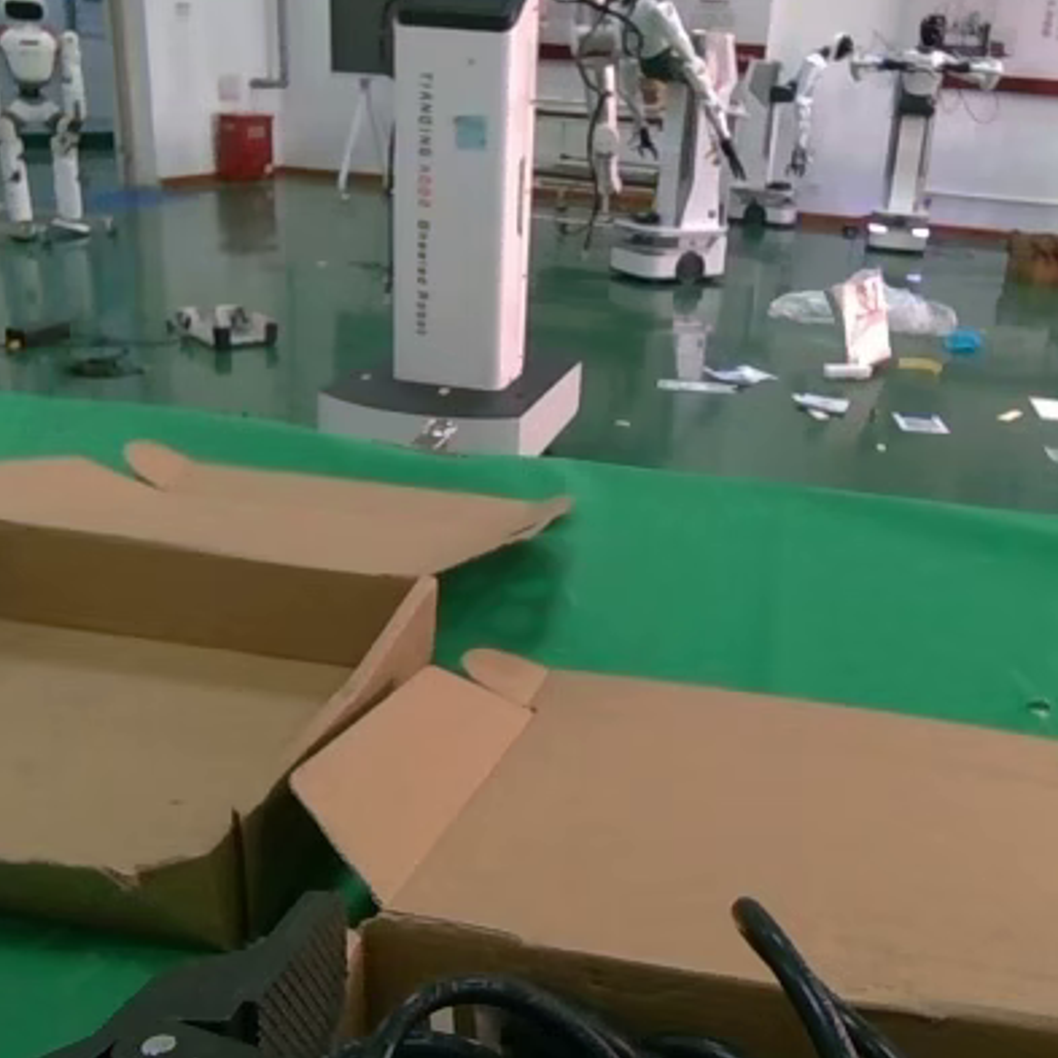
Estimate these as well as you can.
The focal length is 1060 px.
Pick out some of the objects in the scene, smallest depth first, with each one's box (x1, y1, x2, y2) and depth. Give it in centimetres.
1. white humanoid robot: [851, 13, 1001, 253], 679.9 cm
2. red box: [215, 113, 275, 183], 686.6 cm
3. white mobile robot: [727, 35, 853, 229], 688.9 cm

